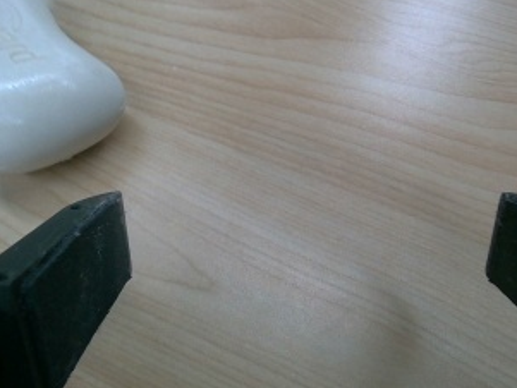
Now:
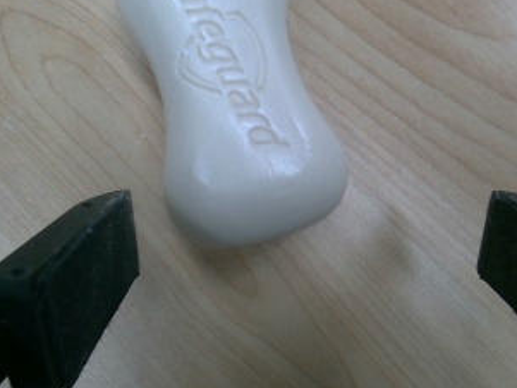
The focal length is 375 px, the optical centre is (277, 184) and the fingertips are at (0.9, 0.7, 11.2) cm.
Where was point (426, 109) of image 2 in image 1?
[199, 57]
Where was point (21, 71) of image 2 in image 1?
out of view
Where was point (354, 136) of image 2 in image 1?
[142, 86]
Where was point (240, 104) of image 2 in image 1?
[0, 41]
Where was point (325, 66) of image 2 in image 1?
[108, 50]
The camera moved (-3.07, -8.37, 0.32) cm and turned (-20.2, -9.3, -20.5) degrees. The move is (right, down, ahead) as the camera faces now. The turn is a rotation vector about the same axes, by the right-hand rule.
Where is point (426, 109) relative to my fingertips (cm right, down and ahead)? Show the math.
In image 1: (199, 57)
Lens distortion: small
With the camera's turn undone = (199, 57) rotated by (20.2, 9.3, 20.5) degrees = (336, -127)
Shift in y = -127 - 109 = -236 px
Pixels from centre = -127 - 184 = -311 px
Depth = (focal length · move down - pixels from centre · move ahead) / shift = (375 · (-8.37) - (-311) · 0.32) / (-236) = (-3138.75 - (-99.52)) / (-236) = -3039.23 / (-236) = 12.9 cm
Right of the camera = (x - centre x) · depth / focal length = (426 - 277) · 12.9 / 375 = 5.1 cm
Down from the camera = (y - centre y) · depth / focal length = (109 - 184) · 12.9 / 375 = -2.6 cm
From the fingertips = (right, down, depth) - fingertips = (5.1, -2.6, 12.9) - (0.9, 0.7, 11.2) = (4.2, -3.3, 1.7) cm
Between the fingers? no
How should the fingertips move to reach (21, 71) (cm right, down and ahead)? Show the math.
In image 1: out of view, so can't triangulate
Estimated depth ≈ 12.2 cm
Right of the camera = (x - centre x) · depth / focal length = (21 - 277) · 12.2 / 375 = -8.3 cm
Down from the camera = (y - centre y) · depth / focal length = (71 - 184) · 12.2 / 375 = -3.7 cm
From the fingertips = (right, down, depth) - fingertips = (-8.3, -3.7, 12.2) - (0.9, 0.7, 11.2) = (-9.2, -4.4, 1.0) cm
Between the fingers? no
